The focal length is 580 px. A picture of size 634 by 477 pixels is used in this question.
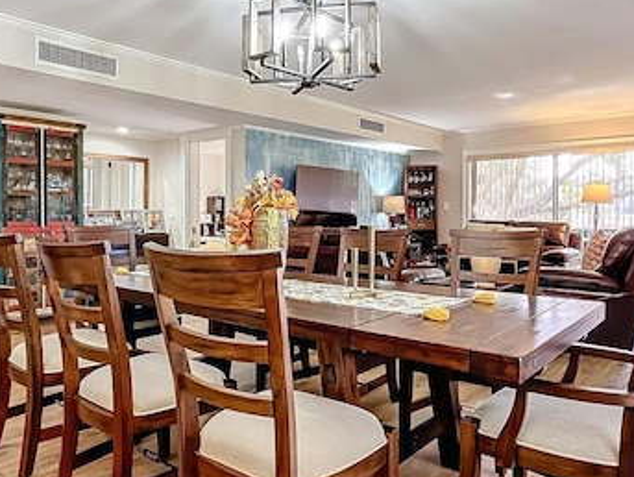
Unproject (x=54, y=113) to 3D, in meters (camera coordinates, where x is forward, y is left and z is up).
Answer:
(6.20, 2.82, 1.33)

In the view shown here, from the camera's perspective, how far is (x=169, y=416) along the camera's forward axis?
1930 mm

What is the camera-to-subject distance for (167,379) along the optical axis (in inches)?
79.9

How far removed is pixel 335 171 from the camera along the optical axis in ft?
26.8

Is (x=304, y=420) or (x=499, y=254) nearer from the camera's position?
(x=304, y=420)

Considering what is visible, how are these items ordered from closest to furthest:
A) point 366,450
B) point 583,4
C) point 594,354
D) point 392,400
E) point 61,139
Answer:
point 366,450 < point 594,354 < point 392,400 < point 583,4 < point 61,139

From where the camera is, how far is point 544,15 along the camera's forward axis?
4.10 metres

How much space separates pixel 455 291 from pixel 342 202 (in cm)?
579

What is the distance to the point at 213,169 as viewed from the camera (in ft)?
35.0

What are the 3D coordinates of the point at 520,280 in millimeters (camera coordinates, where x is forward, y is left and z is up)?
(2629, -903, -188)

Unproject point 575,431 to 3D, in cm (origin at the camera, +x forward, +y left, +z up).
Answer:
(166, -73, -55)

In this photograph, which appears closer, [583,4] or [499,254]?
[499,254]

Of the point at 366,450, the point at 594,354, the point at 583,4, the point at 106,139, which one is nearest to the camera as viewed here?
the point at 366,450

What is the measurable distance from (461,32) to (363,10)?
1.53 metres

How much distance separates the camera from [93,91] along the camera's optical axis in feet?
15.5

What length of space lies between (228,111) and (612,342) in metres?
3.84

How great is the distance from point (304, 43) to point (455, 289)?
1.74m

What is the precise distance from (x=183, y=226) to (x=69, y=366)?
6278 mm

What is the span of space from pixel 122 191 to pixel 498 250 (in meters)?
7.41

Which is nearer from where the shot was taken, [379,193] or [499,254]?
[499,254]

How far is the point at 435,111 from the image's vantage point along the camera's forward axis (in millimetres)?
7583

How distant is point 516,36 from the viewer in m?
4.53

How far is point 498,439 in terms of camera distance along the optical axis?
5.60ft
